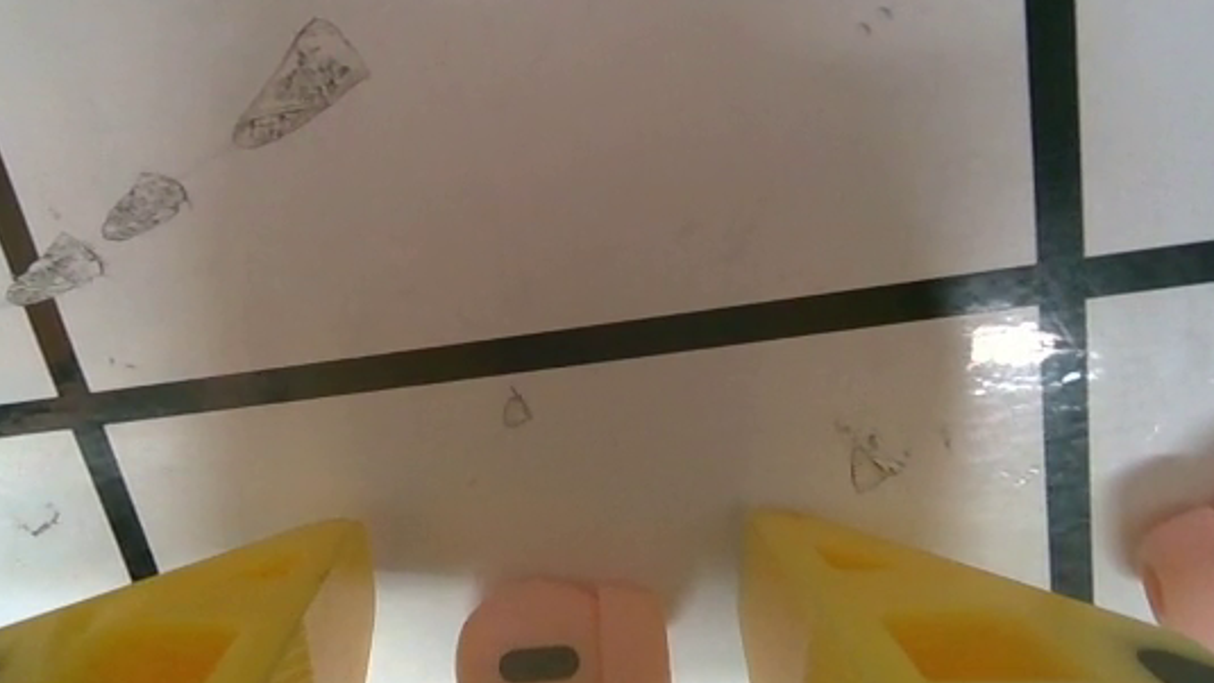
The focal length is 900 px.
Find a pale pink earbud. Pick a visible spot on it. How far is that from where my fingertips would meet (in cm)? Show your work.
Where the fingertips would meet: at (554, 562), depth: about 9.3 cm
Pale pink earbud: at (559, 665), depth: about 8.8 cm
Forward = object depth - fingertip depth = 8.8 - 9.3 = -0.5 cm
Right of the fingertips: about 0.0 cm
Down from the fingertips: about 0.8 cm
Total distance = sqrt(forward^2 + right^2 + down^2) = sqrt((-0.5)^2 + 0.0^2 + 0.8^2) = 0.9 cm
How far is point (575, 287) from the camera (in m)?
0.09
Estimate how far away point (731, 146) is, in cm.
8.0
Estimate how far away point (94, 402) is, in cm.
9.7
